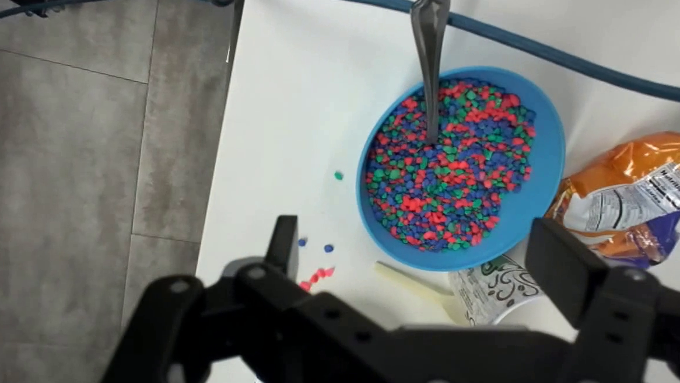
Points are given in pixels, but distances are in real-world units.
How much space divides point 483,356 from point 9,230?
5.076 ft

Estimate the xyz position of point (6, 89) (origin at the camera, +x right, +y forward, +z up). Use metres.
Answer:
(-0.875, 1.109, 0.268)

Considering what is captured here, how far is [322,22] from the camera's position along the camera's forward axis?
0.34 m

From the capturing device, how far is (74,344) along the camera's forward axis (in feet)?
4.74

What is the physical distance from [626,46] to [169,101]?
1078 mm

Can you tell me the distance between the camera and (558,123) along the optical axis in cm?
34.5

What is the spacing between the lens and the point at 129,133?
1.19 m

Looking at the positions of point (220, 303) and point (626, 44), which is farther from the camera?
point (626, 44)

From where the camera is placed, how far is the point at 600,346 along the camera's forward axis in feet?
0.28

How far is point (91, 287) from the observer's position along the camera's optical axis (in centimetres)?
136.8

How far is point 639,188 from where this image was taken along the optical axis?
39.8 centimetres

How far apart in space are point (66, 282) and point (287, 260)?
151.5 centimetres

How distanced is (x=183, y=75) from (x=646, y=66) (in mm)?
1053

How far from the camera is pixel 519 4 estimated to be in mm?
364

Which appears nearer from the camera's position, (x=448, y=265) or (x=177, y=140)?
(x=448, y=265)

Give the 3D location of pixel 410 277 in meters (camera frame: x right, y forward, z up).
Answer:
(0.074, 0.455, -0.091)

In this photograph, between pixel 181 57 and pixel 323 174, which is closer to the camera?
pixel 323 174

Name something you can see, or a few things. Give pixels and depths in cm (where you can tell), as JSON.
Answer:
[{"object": "dark cable", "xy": [540, 47]}, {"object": "pale plastic utensil", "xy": [412, 281], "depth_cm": 45.3}, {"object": "orange bag", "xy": [626, 196], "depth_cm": 39.5}, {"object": "white counter", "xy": [288, 110], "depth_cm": 36.6}, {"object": "paper cup", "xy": [492, 284], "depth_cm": 37.7}, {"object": "blue bowl", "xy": [540, 185], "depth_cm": 38.2}]
